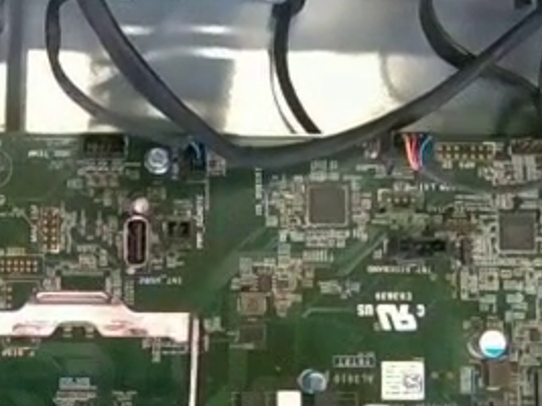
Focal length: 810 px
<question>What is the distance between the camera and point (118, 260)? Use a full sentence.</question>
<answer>Along the camera's viewing axis, point (118, 260) is 23.9 centimeters out.</answer>
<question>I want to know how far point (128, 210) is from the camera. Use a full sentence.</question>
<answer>From where the picture was taken, point (128, 210) is about 24.3 centimeters away.</answer>
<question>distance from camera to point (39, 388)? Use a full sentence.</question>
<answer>In camera coordinates, point (39, 388) has a depth of 22.8 centimeters.</answer>
